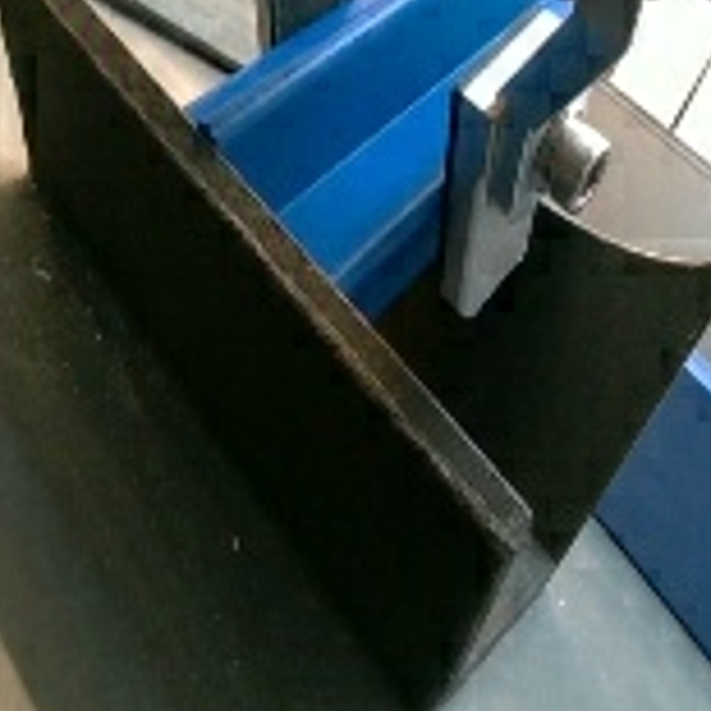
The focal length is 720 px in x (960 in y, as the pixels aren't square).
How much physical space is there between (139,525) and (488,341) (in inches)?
4.06

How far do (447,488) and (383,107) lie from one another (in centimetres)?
7.8

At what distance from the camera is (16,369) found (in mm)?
107

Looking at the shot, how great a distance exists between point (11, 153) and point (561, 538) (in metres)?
0.14

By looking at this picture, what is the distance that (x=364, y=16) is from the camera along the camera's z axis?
13.7cm

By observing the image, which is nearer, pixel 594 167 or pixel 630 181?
pixel 594 167

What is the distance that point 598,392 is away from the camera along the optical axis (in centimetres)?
16.8

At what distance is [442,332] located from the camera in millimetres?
186

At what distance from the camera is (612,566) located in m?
0.23

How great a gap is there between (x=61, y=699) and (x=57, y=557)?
1.6 cm

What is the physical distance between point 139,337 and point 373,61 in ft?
0.20

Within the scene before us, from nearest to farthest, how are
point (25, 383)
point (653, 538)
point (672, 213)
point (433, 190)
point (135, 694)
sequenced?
point (135, 694) < point (25, 383) < point (433, 190) < point (653, 538) < point (672, 213)

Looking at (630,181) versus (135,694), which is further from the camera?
(630,181)

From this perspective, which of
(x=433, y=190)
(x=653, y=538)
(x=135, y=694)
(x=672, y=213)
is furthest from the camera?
(x=672, y=213)

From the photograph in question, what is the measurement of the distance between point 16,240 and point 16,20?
0.03m

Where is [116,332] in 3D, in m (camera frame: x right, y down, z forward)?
(-0.044, -0.003, 0.133)

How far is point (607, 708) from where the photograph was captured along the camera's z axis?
15.5cm

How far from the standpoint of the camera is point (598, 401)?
0.17 m

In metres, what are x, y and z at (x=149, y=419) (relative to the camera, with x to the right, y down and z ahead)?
(-0.035, 0.008, 0.121)

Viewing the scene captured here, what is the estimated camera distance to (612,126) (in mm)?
594

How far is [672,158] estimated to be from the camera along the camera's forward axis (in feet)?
1.88

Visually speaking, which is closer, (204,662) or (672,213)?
(204,662)

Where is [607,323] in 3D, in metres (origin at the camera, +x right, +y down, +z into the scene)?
(0.059, -0.006, 0.166)
